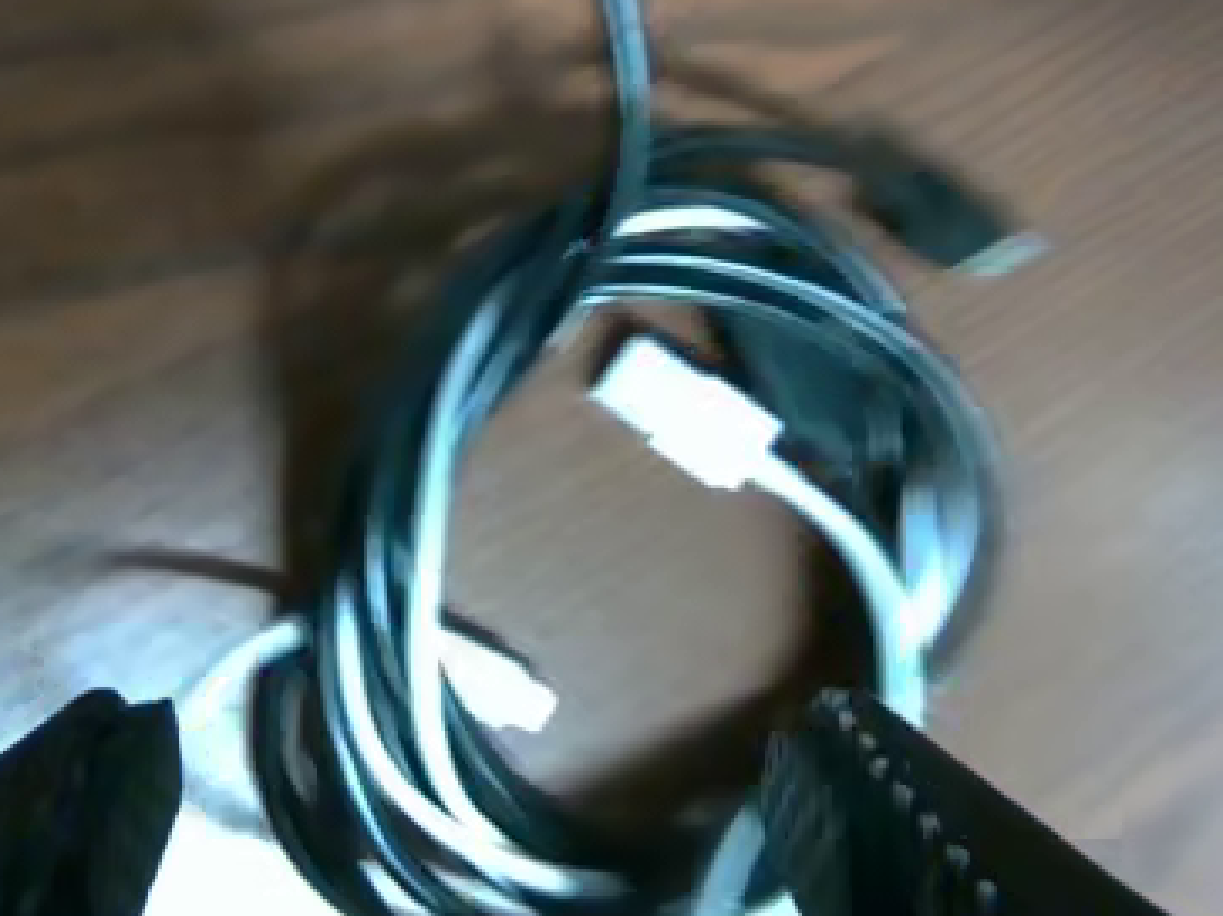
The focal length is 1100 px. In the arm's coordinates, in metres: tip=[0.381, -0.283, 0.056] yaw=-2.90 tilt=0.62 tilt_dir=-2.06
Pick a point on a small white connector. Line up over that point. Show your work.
Small white connector: at (712, 432)
Where the gripper would land: (290, 612)
Gap right in the image ≈ 0.065 m
Gap up in the image ≈ 0.023 m
Image right, in the arm's axes = (cos(yaw), sin(yaw)) = (cos(-2.90), sin(-2.90)) = (-0.971, -0.239)
Image up, in the arm's axes = (-sin(yaw), cos(yaw)) = (0.239, -0.971)
Move = gap right × image right + gap up × image up = 0.065 × (-0.971, -0.239) + 0.023 × (0.239, -0.971) = (-0.058, -0.038) m
New position = tip + move = (0.381, -0.283) + (-0.058, -0.038) = (0.323, -0.321) m
Distance to move = √((-0.058)² + (-0.038)²) = 0.069 m
Lined up before moving (within 0.02 m)? 0.069 ≥ 0.02, so no
